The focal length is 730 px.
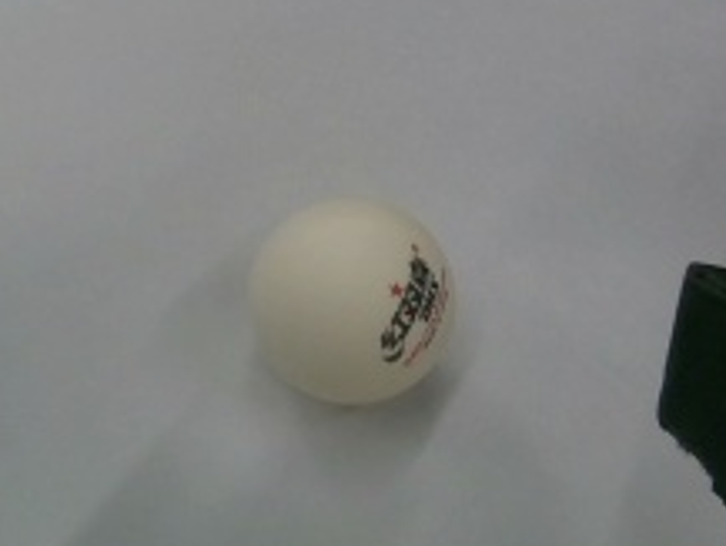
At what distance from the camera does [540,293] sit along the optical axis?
7.35 inches

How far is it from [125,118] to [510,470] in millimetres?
138

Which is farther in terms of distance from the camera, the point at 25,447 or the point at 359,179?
the point at 359,179

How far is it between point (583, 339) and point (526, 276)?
2.1cm

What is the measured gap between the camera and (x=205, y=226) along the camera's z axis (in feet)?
0.589

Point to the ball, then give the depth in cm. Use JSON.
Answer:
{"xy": [352, 299], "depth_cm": 12.6}

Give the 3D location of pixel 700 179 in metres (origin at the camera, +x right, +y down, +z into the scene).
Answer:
(0.099, -0.028, 0.233)

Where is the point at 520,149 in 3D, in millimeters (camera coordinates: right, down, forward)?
(46, -37, 227)

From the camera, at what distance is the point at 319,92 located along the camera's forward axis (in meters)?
0.229

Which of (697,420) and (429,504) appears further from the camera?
(429,504)

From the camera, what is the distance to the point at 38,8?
23.4cm

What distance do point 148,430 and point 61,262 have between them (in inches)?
1.95

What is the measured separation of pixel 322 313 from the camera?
0.127 meters

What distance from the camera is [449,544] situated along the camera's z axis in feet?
0.452

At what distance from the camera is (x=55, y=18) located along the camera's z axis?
232mm

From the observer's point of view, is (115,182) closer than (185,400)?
No

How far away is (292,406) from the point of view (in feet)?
0.491

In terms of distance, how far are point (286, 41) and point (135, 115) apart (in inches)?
2.63
